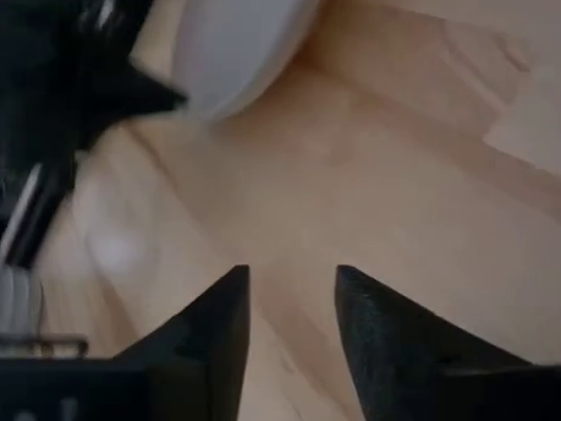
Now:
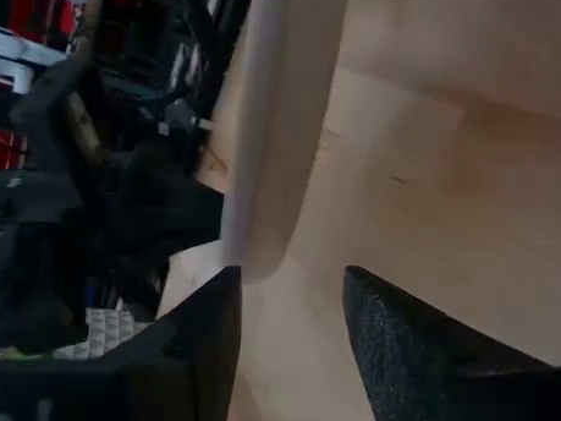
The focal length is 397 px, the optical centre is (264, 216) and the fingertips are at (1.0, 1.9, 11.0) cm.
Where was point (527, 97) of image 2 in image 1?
[399, 92]
